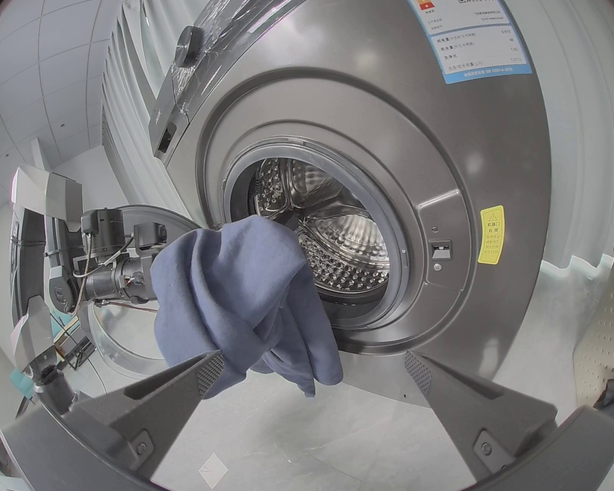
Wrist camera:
the spot at (204, 303) camera depth: 140mm
the spot at (165, 302) / the spot at (266, 299) distance: 86mm
Distance (the spot at (269, 266), the spot at (402, 171)): 144mm
